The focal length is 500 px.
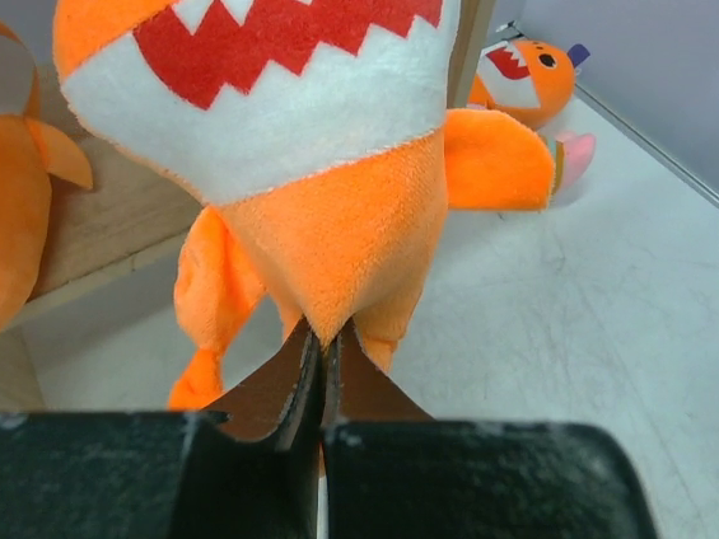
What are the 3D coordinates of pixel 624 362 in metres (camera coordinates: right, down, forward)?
(0.259, 0.091, 0.491)

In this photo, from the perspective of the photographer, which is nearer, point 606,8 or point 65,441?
point 65,441

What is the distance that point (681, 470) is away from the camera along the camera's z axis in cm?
44.0

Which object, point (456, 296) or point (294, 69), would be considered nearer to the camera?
point (294, 69)

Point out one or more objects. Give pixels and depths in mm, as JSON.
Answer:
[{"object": "orange fish toy", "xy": [314, 145], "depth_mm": 121}]

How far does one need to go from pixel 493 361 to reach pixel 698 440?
0.19 m

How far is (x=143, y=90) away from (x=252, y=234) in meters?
0.05

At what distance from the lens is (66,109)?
1.111 ft

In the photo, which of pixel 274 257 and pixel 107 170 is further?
pixel 107 170

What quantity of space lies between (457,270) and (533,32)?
48.7 cm

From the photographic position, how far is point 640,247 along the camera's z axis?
0.57 meters

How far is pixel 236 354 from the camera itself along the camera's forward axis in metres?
0.48

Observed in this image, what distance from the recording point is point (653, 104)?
2.234 ft

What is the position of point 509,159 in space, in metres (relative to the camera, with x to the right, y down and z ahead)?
(0.046, -0.034, 0.155)

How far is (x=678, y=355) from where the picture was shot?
0.50m

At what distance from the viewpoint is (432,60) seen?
5.02 inches

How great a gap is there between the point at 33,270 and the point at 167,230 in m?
0.07

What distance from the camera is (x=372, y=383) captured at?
0.300 feet
